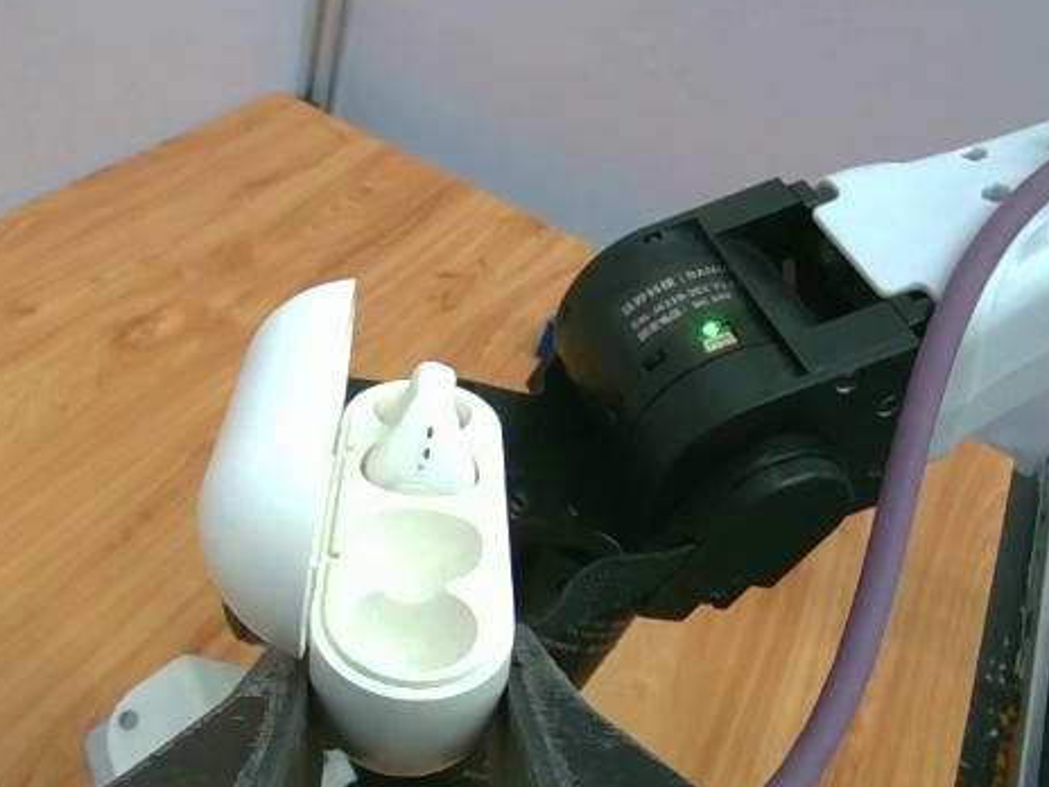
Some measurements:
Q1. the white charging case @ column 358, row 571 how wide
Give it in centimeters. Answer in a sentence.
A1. To grasp the white charging case @ column 358, row 571, the gripper must open about 5.0 centimeters.

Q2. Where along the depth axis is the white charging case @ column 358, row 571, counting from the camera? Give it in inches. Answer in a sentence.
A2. The white charging case @ column 358, row 571 is at a depth of 4.6 inches.

